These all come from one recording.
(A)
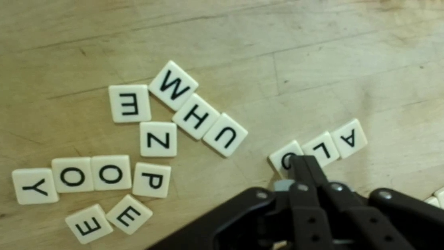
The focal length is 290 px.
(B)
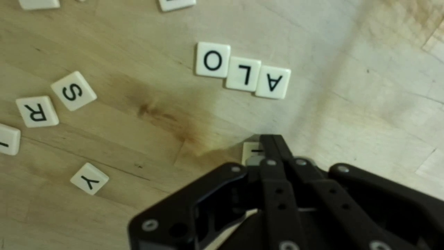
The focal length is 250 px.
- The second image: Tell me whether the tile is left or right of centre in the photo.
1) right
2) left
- 2)
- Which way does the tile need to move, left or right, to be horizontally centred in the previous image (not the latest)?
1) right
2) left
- 1)
